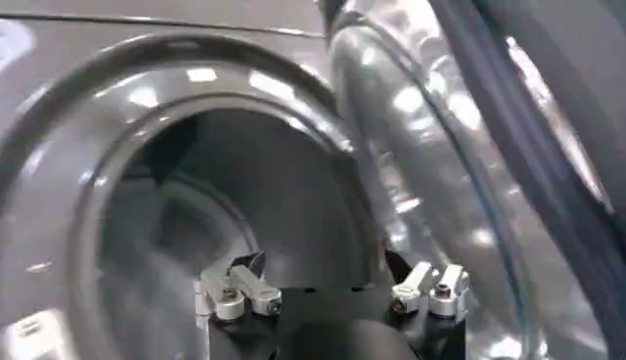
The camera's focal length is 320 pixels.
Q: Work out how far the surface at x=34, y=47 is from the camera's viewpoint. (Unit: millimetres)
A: About 300 mm.
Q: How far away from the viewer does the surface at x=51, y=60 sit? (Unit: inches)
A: About 12.0 in.
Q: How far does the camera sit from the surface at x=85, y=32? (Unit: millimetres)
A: About 335 mm.
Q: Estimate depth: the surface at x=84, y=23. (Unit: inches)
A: About 13.4 in.
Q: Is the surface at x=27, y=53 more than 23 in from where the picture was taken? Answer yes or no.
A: No.
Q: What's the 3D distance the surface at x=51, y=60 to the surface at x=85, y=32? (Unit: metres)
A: About 0.051 m.
